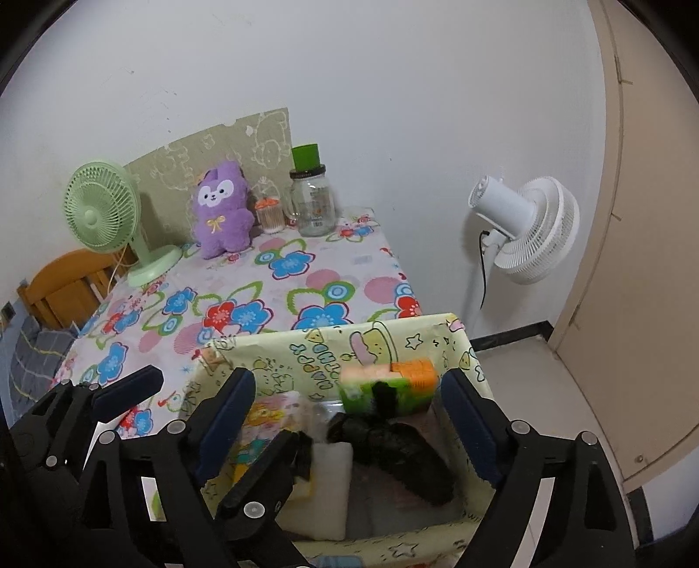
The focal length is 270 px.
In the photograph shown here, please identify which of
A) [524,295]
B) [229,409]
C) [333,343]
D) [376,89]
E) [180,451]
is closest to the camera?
[180,451]

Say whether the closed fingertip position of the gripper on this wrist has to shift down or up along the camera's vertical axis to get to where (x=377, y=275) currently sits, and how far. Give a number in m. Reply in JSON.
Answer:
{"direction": "up", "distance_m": 0.074}

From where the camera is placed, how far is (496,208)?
0.506 metres

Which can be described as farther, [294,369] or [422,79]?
[422,79]

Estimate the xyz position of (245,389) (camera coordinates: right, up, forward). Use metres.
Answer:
(-0.043, -0.038, 0.103)

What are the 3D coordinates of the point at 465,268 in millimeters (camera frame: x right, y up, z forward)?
(379, 100, 804)

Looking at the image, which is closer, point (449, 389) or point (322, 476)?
point (449, 389)

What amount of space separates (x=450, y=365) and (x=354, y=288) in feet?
0.745

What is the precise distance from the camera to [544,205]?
1.518ft

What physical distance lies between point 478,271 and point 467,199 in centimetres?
26.1

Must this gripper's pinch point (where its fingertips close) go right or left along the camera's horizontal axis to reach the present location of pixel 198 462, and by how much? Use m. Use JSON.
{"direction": "left", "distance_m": 0.047}

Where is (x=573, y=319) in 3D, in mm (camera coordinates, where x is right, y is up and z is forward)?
(992, -88, 873)

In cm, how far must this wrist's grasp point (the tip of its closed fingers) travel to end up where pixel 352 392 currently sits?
6.5

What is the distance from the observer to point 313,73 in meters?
0.439

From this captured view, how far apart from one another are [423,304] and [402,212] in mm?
337

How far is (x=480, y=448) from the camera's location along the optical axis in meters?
0.070

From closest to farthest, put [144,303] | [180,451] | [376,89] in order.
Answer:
[180,451] → [144,303] → [376,89]

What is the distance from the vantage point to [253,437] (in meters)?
0.159

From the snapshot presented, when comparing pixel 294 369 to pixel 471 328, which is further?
pixel 471 328

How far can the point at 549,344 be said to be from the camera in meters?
1.060

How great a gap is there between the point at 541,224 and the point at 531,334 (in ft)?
2.889

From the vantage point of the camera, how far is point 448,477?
0.141 m

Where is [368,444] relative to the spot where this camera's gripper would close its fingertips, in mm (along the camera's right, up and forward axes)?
(13, -58, 30)

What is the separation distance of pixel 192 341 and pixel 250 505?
0.332 meters

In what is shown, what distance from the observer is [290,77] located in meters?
0.439

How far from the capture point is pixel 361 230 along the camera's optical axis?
0.541 m

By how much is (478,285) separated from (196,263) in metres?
0.854
